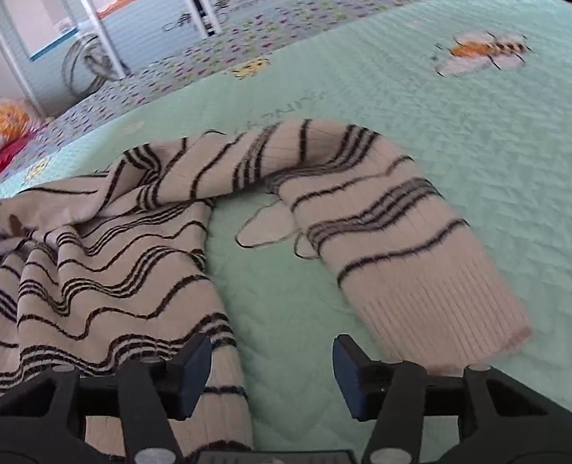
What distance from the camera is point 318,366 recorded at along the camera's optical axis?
0.194 m

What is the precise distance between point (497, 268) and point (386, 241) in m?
0.067

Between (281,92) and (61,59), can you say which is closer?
(281,92)

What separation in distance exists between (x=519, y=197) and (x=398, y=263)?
4.10 inches

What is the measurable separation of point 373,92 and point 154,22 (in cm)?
219.1

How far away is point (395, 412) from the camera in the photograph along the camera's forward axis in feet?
0.236

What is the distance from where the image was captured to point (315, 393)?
0.602 ft

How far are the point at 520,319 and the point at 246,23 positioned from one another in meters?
1.423

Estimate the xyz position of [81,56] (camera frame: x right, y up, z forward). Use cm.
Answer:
(-130.4, 114.2, 215.4)

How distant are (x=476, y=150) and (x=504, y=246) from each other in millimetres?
112

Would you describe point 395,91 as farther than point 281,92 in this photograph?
No

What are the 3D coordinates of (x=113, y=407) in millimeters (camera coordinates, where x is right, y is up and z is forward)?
(-41, -41, 82)

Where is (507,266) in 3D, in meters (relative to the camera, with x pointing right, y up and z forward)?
(0.123, -0.018, 0.197)

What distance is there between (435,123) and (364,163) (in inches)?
4.21

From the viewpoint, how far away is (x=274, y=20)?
116.3 centimetres

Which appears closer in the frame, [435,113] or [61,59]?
[435,113]

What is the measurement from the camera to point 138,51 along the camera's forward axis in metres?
2.196

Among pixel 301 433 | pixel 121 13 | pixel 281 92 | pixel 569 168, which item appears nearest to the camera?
pixel 301 433

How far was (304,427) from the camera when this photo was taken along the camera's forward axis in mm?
171

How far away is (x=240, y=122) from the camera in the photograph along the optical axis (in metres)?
0.515

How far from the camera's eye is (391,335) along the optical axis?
0.603ft

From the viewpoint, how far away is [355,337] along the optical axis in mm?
200

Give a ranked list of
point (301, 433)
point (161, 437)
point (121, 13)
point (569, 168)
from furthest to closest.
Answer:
point (121, 13) → point (569, 168) → point (301, 433) → point (161, 437)
